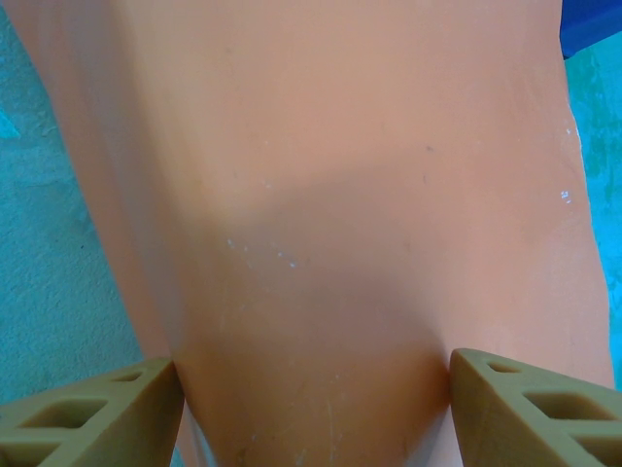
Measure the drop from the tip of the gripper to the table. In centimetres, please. 4.6 cm
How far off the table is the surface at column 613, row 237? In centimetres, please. 0.0 cm
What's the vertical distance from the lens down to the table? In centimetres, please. 12.3 cm
